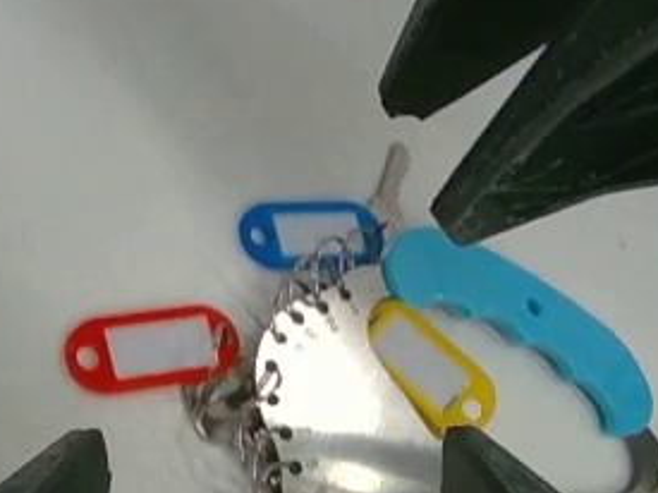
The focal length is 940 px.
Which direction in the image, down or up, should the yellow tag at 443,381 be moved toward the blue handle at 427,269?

up

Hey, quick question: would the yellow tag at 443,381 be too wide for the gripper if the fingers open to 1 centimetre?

yes

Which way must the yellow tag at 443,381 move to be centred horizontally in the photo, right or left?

left

